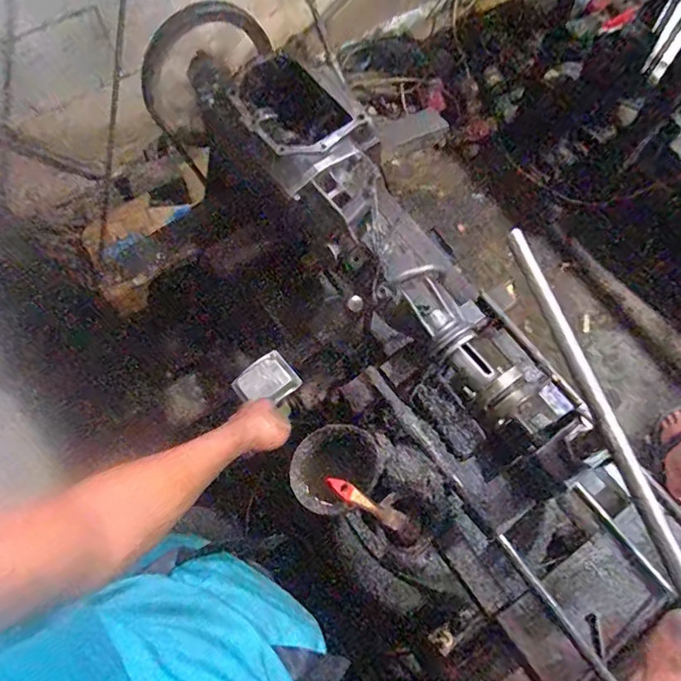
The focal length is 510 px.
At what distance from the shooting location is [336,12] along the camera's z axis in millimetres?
1710

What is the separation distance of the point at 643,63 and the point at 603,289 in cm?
66.2

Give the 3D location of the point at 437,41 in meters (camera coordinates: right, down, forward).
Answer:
(0.337, -1.028, 1.852)

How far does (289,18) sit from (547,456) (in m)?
1.573

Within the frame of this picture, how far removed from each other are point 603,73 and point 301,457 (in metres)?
1.596

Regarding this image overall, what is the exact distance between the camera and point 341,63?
180.2cm

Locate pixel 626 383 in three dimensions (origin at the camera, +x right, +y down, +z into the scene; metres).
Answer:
(0.817, 0.126, 1.460)

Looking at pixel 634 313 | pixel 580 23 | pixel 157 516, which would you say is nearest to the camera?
pixel 157 516

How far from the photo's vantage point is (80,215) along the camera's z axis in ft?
5.352

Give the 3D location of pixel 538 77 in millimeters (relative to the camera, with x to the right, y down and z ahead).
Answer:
(641, -845, 1726)

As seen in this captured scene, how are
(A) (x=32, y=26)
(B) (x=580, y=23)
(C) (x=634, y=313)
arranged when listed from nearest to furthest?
(A) (x=32, y=26) → (C) (x=634, y=313) → (B) (x=580, y=23)

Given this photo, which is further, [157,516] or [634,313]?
[634,313]

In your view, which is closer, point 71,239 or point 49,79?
point 49,79

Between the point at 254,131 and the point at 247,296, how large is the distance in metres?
0.281

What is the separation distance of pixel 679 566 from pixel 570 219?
1.371 m

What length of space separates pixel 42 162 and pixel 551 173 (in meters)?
1.560

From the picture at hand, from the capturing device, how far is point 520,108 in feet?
5.696

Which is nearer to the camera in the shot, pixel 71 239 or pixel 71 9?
pixel 71 9

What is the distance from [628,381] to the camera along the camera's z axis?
1.463 metres

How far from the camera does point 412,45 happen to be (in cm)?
184.3

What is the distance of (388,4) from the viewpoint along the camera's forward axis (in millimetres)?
1829

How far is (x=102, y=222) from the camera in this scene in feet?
5.322

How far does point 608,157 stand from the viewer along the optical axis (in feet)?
5.071
